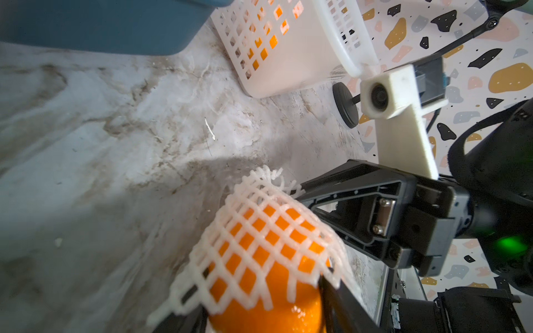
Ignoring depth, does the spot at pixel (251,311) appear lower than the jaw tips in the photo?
Yes.
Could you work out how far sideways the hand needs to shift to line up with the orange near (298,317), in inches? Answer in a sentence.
To line the gripper up with the orange near (298,317), it needs to move 0.6 inches to the right.
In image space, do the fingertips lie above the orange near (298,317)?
Yes.
